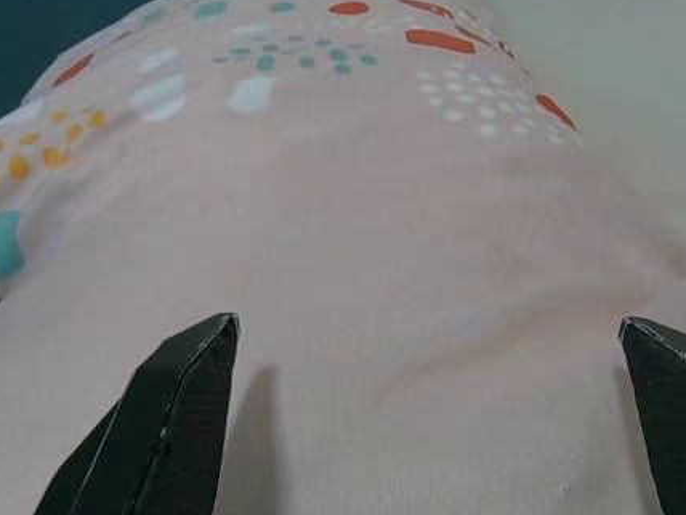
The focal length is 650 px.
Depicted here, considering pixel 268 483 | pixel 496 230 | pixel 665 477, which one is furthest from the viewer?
pixel 496 230

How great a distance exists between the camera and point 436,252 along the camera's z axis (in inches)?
6.43

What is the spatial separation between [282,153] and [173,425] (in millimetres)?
140

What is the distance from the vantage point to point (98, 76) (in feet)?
0.88

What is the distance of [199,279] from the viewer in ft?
0.54

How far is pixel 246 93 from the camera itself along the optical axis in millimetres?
247

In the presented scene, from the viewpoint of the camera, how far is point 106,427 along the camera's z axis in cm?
7.9

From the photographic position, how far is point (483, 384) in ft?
0.43

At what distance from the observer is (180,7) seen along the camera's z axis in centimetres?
34.2

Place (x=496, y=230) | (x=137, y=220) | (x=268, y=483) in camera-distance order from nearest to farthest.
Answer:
(x=268, y=483) < (x=496, y=230) < (x=137, y=220)

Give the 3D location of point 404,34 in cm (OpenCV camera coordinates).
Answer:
(2.8, -10.0, 29.0)

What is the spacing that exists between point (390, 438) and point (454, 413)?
0.01 meters

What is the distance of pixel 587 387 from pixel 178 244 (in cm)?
11.4

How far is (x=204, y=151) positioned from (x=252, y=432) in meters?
0.12

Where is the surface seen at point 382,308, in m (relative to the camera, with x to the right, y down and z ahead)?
(0.009, 0.012, 0.148)

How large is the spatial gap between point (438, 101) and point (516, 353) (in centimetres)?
12.0

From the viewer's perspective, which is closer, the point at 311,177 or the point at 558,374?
the point at 558,374

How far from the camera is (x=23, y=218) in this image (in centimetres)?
23.4

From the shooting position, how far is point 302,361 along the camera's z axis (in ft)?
0.47

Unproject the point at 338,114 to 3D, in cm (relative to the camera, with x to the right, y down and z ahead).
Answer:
(-0.1, -5.0, 23.0)

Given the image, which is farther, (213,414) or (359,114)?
(359,114)

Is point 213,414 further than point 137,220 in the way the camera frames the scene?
No
